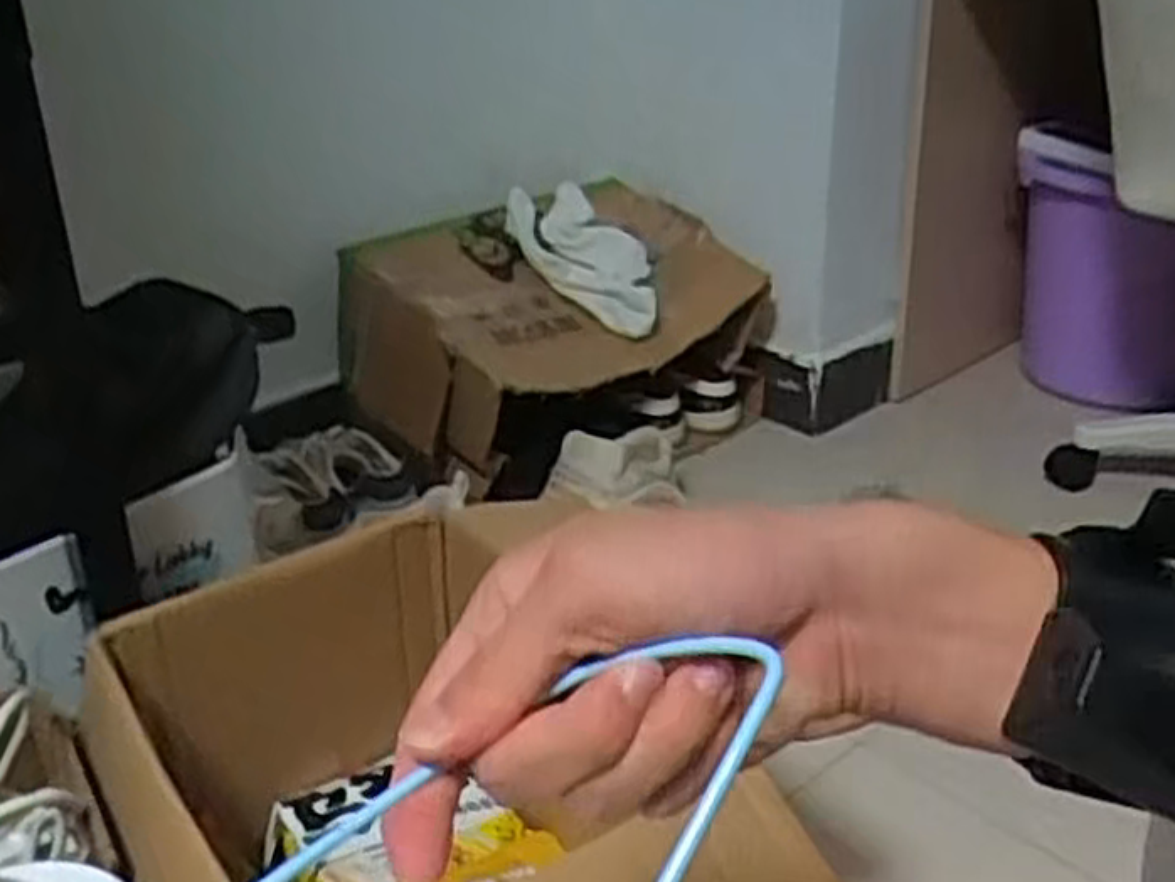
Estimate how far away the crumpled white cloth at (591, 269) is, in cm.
159.1
